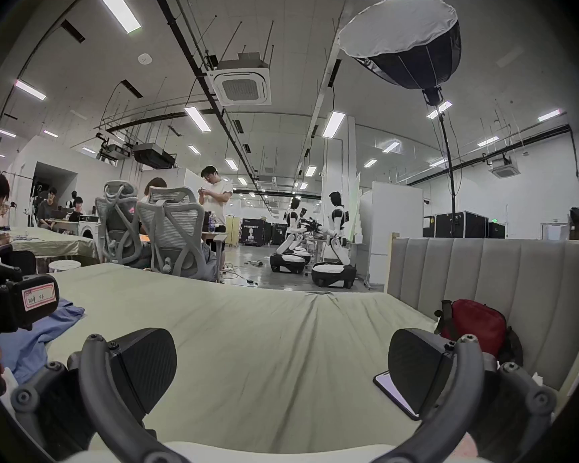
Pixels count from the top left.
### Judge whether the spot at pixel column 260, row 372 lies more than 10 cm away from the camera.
yes

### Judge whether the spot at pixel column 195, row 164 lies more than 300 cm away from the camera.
yes

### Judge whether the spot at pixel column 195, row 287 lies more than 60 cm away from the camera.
yes

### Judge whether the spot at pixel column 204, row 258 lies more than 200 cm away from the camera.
no

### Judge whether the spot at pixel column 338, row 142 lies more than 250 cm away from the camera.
yes

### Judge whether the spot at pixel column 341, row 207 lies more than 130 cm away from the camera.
yes

